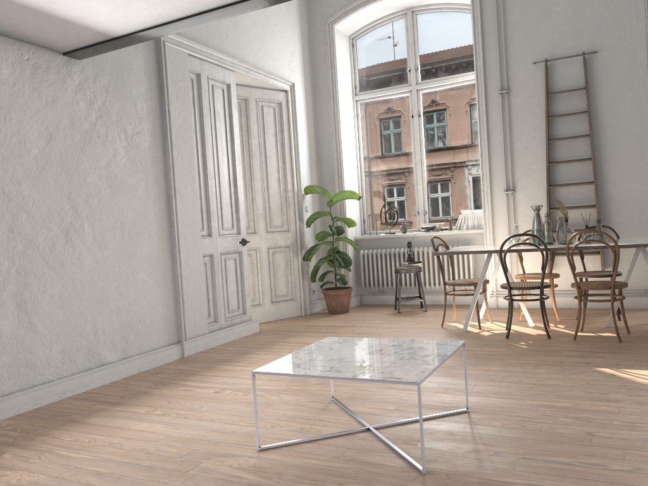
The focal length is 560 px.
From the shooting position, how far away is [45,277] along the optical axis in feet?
12.7

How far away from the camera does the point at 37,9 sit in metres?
3.29

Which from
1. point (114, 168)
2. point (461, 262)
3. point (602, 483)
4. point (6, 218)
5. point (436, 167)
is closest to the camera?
point (602, 483)

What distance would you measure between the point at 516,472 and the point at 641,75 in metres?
5.15

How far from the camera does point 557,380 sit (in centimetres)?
359

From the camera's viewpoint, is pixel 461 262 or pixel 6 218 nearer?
pixel 6 218

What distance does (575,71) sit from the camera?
6.16 m

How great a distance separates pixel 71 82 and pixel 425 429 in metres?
3.45

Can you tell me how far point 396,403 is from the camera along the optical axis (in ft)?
11.0

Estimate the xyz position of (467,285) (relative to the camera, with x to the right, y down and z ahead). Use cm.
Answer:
(140, 36, 546)

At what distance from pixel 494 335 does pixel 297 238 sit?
9.39ft

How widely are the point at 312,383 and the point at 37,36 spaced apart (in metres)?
2.97

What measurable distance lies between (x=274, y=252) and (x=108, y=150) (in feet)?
9.12

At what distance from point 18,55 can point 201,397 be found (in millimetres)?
2599

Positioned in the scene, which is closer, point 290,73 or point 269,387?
point 269,387

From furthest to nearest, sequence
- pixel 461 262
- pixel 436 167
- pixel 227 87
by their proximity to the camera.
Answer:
1. pixel 436 167
2. pixel 461 262
3. pixel 227 87

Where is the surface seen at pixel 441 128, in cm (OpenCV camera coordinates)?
(154, -156, 737)

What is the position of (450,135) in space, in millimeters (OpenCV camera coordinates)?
(1648, -1472, 7326)

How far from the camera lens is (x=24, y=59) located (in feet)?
12.5

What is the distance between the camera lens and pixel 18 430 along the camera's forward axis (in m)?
3.30

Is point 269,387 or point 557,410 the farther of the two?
point 269,387

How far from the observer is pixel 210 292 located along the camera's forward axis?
18.1 feet

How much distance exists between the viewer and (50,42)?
383 centimetres
